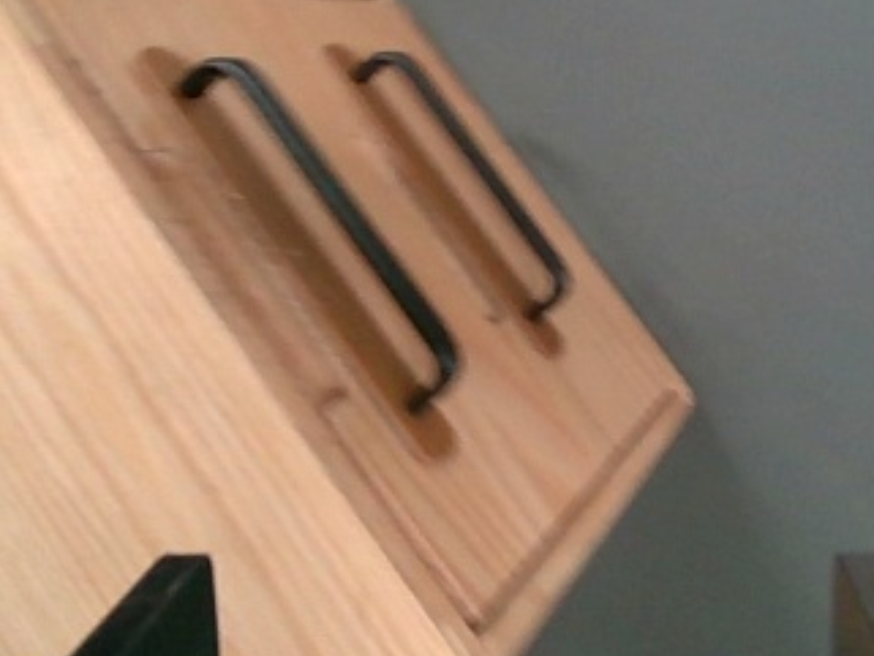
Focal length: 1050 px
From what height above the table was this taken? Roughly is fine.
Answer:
63 centimeters.
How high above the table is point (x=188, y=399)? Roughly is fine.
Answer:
35 centimeters.
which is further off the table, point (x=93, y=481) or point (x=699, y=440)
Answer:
Point (x=93, y=481).
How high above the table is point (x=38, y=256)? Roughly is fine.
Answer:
35 centimeters.
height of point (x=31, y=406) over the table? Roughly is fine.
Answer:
35 centimeters.
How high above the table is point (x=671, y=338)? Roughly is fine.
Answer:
0 centimeters.
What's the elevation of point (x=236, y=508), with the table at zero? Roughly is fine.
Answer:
35 centimeters.
